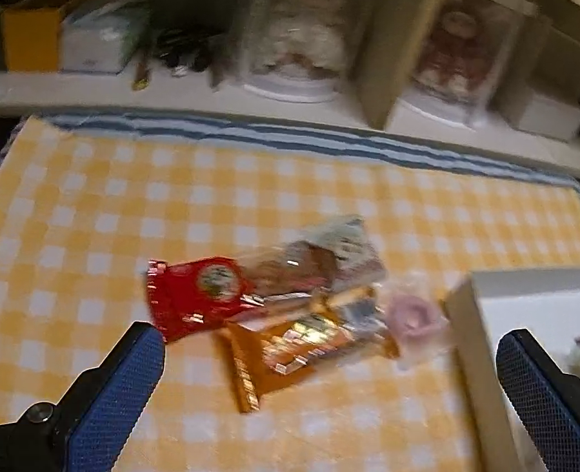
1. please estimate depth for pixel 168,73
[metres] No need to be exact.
0.47
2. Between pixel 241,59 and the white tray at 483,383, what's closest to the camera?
white tray at 483,383
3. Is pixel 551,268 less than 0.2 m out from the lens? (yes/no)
no
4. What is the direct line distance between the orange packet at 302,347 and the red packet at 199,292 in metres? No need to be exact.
0.08
